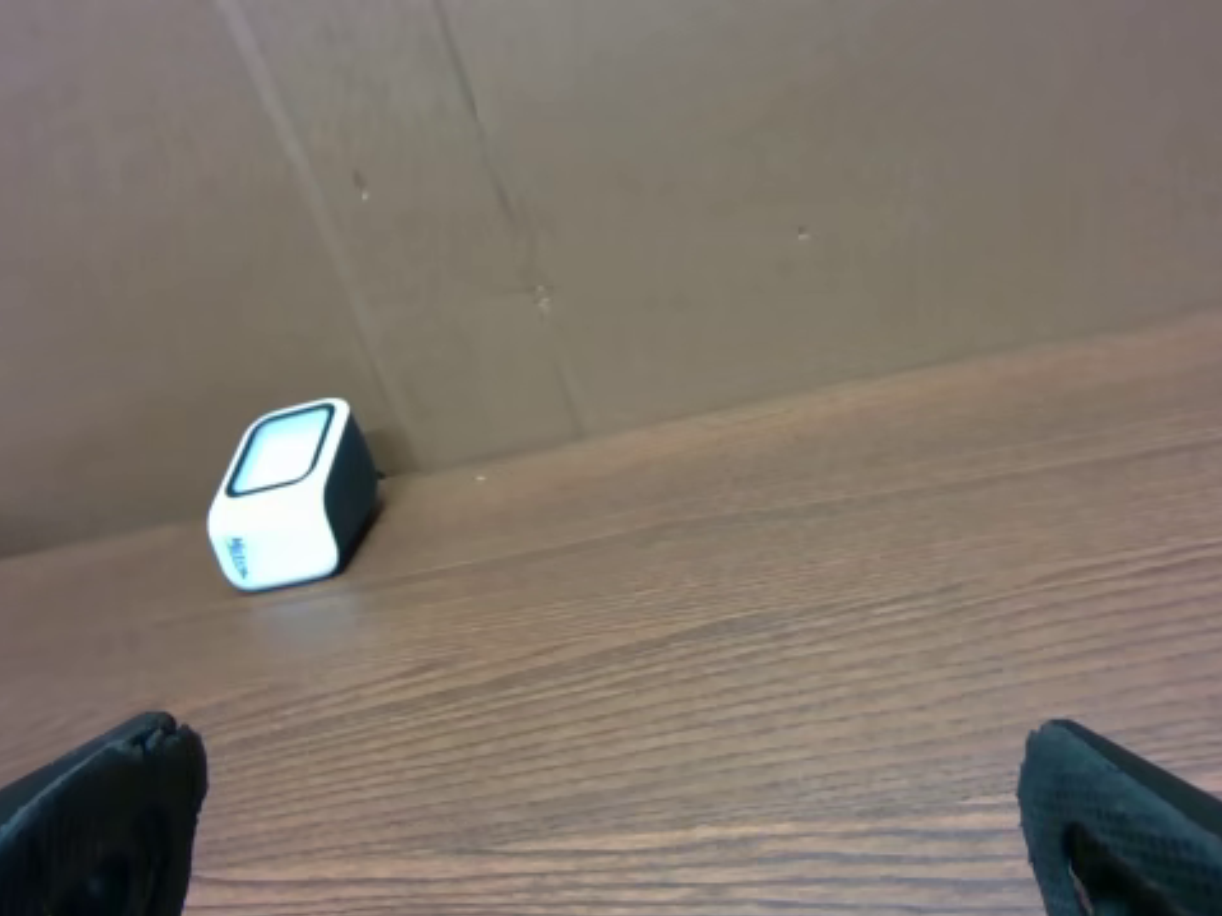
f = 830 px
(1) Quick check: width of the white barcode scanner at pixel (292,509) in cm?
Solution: 12 cm
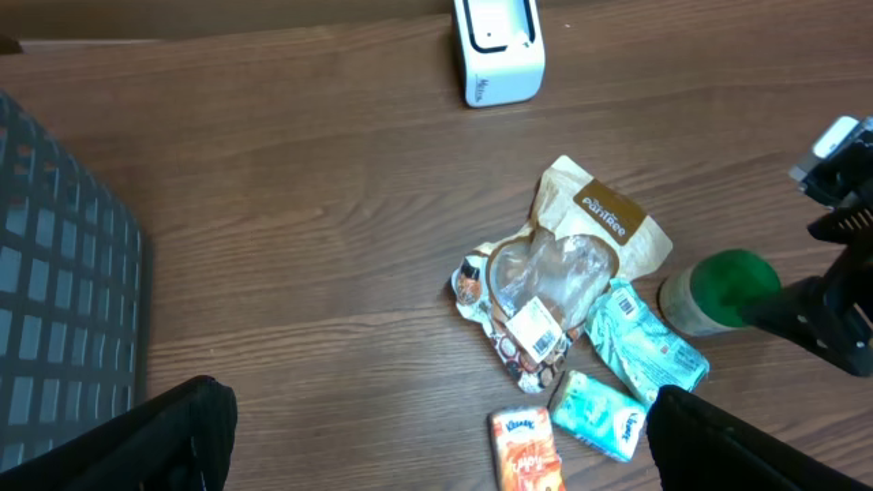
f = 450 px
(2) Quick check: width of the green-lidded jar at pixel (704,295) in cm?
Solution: 6 cm
